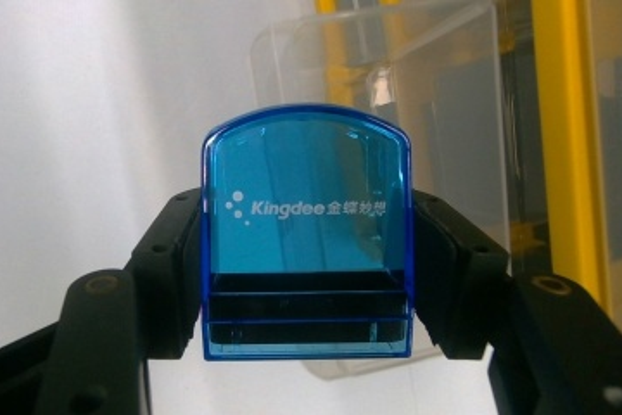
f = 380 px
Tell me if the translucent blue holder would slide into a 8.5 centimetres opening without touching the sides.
yes
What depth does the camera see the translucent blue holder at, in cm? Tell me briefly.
Close to 8.5 centimetres.
